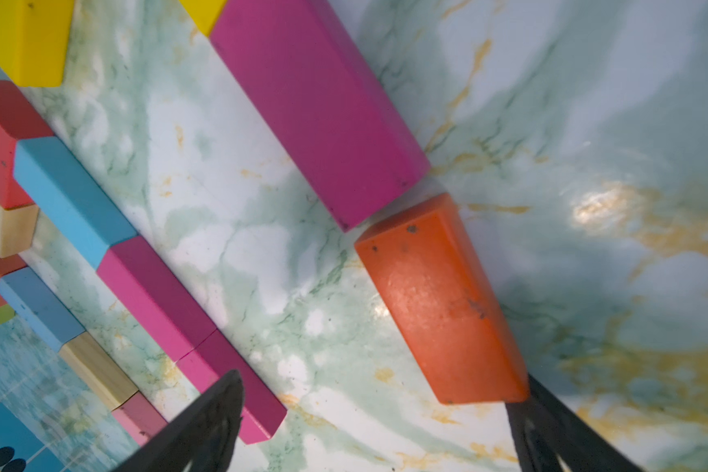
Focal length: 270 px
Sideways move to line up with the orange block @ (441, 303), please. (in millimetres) 19 right
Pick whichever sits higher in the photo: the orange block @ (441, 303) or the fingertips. the orange block @ (441, 303)
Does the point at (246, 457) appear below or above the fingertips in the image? below
